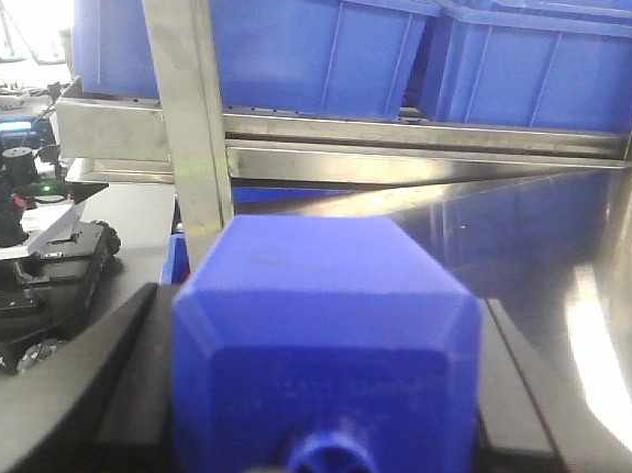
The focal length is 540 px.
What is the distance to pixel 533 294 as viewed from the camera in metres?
0.50

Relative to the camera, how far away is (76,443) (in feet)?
0.22

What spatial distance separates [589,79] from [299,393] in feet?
2.62

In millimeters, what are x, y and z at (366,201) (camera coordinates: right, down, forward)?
(61, -43, 658)

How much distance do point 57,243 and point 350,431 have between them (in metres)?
1.71

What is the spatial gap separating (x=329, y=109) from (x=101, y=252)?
1124mm

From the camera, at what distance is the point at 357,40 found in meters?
0.71

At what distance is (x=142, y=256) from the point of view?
178.1cm

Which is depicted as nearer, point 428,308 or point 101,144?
point 428,308

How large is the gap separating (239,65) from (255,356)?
0.66 metres

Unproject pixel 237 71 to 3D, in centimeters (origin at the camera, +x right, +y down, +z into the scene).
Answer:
(-10.0, -21.0, 68.3)

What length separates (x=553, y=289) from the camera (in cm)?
50.4

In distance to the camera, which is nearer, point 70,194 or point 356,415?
point 356,415

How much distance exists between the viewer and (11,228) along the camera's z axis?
1185mm

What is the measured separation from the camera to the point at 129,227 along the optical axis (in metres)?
1.94

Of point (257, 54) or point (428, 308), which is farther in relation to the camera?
point (257, 54)

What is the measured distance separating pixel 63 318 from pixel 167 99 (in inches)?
38.05

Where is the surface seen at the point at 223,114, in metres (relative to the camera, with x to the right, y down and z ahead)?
(-0.104, -0.137, 0.602)

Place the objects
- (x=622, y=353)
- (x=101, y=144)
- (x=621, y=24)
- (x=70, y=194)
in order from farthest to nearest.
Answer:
(x=70, y=194) > (x=621, y=24) > (x=101, y=144) > (x=622, y=353)

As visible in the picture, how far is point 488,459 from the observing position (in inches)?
2.85

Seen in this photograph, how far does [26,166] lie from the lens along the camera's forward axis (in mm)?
1149

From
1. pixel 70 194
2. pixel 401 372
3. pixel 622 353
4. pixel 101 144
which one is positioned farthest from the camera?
pixel 70 194
